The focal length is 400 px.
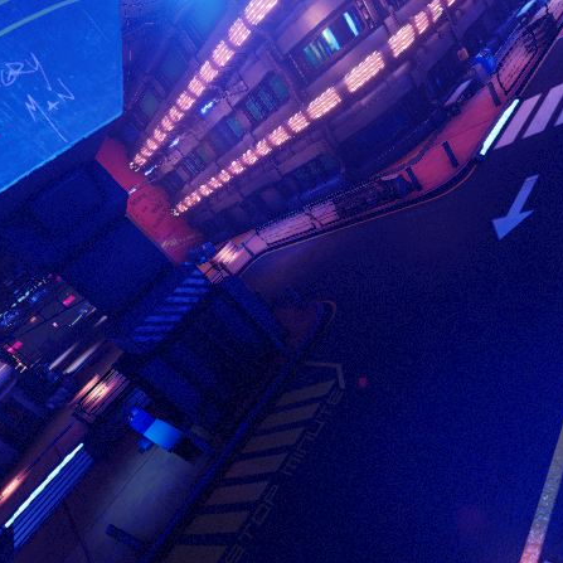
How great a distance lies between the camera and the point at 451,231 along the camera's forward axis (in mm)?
12161

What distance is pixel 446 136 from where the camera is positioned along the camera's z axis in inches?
749

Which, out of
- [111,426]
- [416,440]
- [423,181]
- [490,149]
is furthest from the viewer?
[111,426]

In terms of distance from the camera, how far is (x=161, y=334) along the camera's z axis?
12.0 metres

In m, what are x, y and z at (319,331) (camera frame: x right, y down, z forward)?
(1.25, 1.65, 12.62)

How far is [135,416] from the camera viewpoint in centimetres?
1361

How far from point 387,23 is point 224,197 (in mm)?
16825

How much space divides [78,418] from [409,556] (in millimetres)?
18599

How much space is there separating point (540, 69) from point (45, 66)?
19643mm

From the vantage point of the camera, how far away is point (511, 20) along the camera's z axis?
27149 mm

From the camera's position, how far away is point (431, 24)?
20447 mm

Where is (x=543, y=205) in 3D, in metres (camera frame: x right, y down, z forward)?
(6.77, -1.91, 10.06)

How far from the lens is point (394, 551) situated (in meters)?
5.62

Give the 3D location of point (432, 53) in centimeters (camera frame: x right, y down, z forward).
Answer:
(796, -1167, 2160)

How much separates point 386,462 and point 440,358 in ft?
8.35

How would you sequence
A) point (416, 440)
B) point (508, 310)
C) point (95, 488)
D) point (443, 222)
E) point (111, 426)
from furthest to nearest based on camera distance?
1. point (111, 426)
2. point (95, 488)
3. point (443, 222)
4. point (508, 310)
5. point (416, 440)

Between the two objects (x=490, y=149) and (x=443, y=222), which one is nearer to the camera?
(x=443, y=222)

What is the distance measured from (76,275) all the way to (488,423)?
10.5m

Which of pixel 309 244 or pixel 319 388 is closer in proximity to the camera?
pixel 319 388

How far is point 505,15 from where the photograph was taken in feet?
91.1

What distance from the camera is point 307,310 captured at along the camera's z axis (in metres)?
14.0

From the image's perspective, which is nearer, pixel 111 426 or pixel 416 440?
pixel 416 440

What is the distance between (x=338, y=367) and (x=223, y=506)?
4.36 m
